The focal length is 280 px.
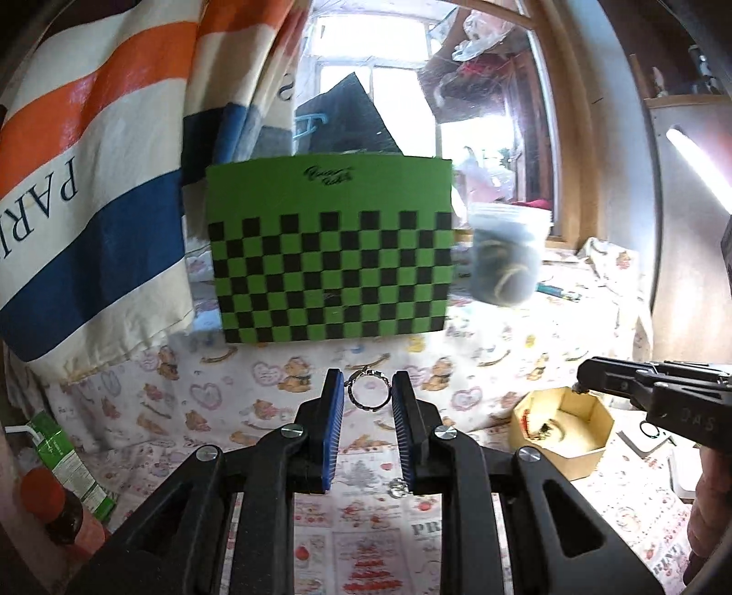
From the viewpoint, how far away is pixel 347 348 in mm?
233

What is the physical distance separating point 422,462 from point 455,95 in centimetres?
171.0

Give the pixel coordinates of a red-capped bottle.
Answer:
(51, 504)

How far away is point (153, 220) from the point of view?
0.477ft

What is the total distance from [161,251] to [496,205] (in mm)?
284

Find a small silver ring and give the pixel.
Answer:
[368, 392]

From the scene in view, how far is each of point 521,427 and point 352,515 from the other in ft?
0.59

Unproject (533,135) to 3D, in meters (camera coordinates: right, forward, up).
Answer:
(0.580, 0.702, 0.583)

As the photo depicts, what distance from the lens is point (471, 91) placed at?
1.11m

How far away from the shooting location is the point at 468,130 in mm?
1311

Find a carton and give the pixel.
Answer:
(69, 462)

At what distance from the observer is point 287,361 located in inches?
9.04

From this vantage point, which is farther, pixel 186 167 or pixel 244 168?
pixel 186 167

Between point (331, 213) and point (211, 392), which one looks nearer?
point (331, 213)

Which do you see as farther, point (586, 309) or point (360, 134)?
point (360, 134)

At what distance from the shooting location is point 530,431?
260 mm

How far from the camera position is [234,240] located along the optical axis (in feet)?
0.56

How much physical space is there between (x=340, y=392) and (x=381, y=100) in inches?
67.18

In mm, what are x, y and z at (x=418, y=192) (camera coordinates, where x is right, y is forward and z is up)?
(37, 176, 76)

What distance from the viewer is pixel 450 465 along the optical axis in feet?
0.22

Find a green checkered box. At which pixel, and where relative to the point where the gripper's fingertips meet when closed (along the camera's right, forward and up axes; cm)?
(330,256), offset (-2.2, 5.4, 6.7)
